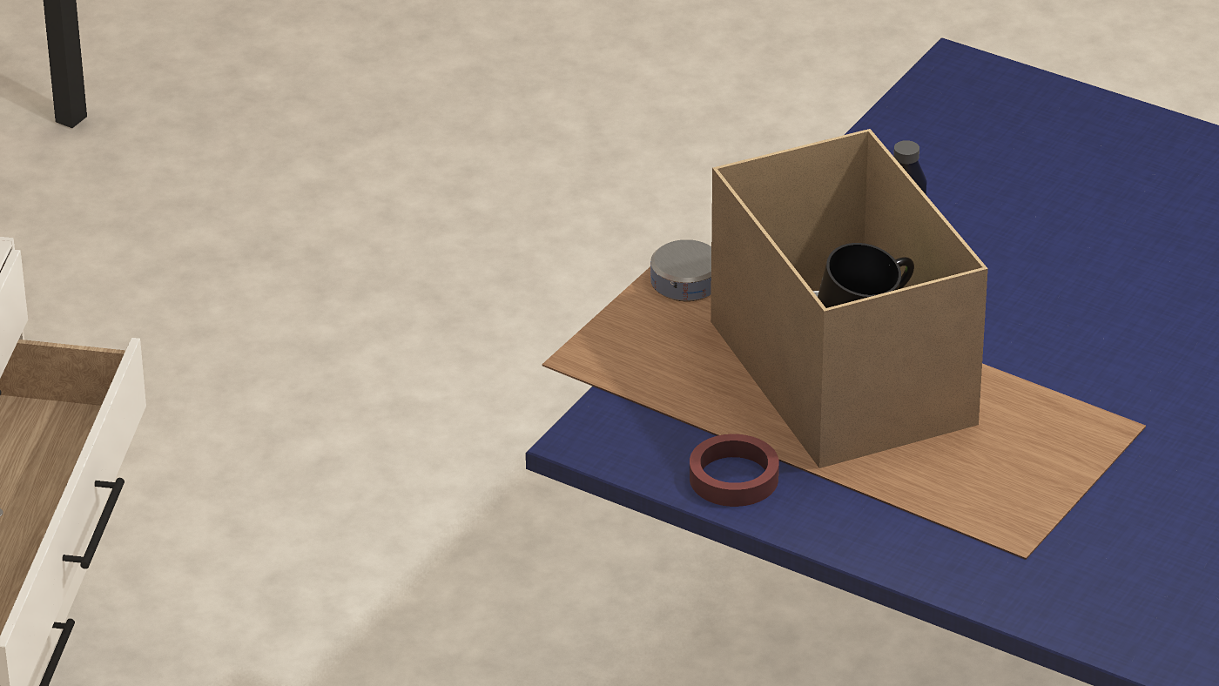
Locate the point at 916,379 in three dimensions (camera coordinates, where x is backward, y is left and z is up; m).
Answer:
(-4.764, -0.343, -0.040)

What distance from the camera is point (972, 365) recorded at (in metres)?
4.79

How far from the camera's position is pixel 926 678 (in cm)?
571.5

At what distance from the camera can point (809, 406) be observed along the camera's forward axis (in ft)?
15.63

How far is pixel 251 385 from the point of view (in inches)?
245.61

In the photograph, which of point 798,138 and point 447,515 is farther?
point 798,138

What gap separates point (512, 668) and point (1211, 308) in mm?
1202

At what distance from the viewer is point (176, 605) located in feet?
19.17

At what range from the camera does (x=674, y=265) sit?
5.04 meters

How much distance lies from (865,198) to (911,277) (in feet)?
0.42

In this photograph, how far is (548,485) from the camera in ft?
19.84

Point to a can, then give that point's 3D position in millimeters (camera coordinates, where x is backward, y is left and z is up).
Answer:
[682, 270], at (-5026, -86, 86)

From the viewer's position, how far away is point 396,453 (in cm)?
610.7

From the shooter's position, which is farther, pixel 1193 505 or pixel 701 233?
pixel 701 233

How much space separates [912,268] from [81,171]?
222.8cm

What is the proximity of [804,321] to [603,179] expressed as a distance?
6.455ft

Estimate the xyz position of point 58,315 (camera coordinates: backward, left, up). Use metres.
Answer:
(-6.377, 0.825, 0.041)

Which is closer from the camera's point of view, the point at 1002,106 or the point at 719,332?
the point at 719,332
